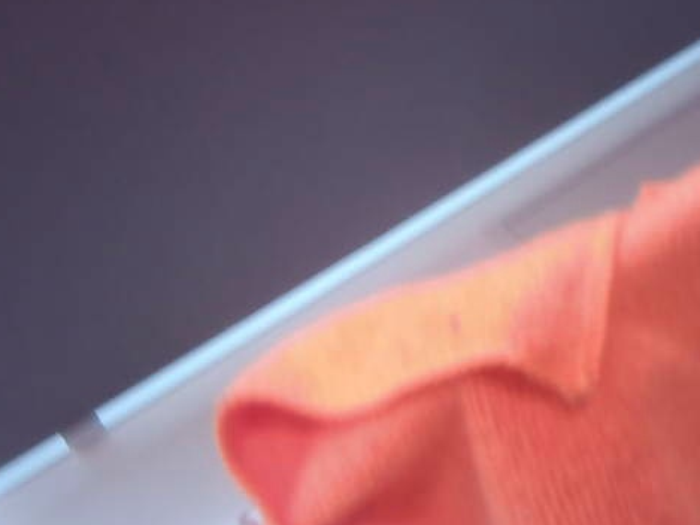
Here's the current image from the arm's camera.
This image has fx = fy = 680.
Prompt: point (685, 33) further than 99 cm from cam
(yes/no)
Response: No.

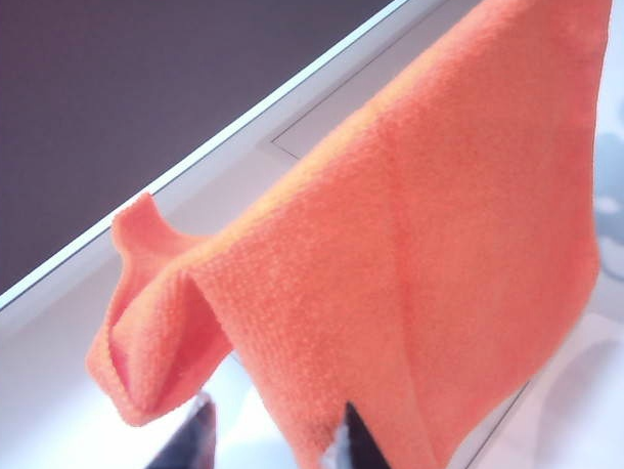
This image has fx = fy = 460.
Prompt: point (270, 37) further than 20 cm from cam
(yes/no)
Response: Yes.

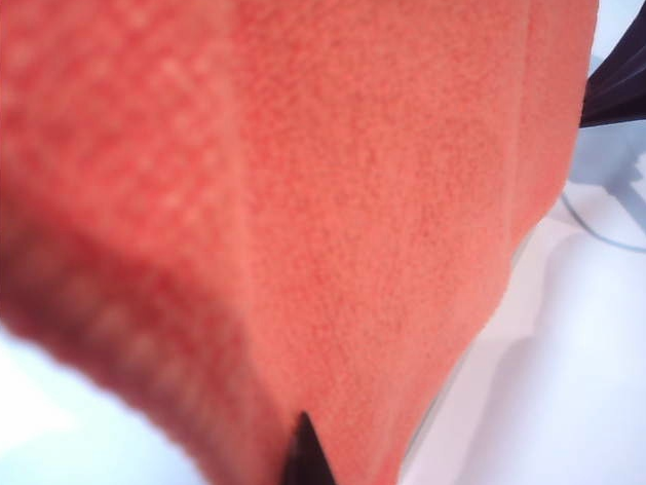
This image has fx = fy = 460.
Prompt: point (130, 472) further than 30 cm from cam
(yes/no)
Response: No.

